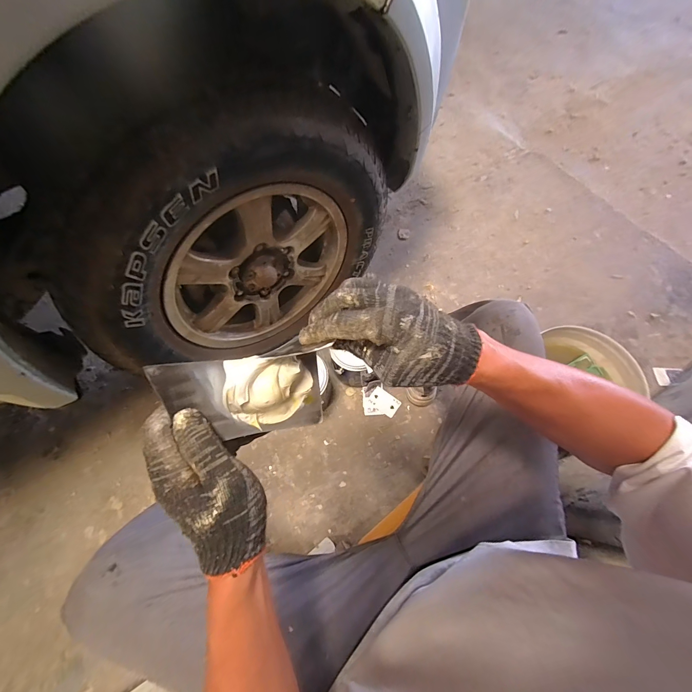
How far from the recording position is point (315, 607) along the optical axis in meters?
0.373

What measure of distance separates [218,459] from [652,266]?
4.951ft

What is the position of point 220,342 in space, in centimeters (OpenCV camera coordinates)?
(-30.0, -0.8, 76.5)

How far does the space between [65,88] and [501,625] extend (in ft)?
2.206

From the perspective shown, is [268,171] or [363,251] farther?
[363,251]

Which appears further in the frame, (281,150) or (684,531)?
(281,150)

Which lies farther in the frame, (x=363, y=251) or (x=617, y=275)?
(x=617, y=275)

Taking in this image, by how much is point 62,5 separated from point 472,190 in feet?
4.194

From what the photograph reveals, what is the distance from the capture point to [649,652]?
0.679ft

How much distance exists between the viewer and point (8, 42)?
9.73 inches

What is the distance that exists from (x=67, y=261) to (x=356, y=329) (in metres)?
0.434

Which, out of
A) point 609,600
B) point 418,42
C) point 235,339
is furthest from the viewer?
point 235,339

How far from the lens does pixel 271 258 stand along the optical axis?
27.09 inches

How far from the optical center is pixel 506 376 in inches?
10.71

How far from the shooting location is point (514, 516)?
40.9 centimetres

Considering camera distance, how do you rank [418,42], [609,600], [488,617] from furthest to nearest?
1. [418,42]
2. [488,617]
3. [609,600]

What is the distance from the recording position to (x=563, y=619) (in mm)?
256

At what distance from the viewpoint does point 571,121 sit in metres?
1.435

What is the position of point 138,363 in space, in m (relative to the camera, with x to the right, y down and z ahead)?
(-0.408, 0.035, 0.629)

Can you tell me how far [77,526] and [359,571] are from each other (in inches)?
32.26

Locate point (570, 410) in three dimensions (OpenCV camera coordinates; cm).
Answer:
(20.1, 5.8, 28.5)

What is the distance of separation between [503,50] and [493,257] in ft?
3.815

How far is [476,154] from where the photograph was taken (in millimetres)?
1322
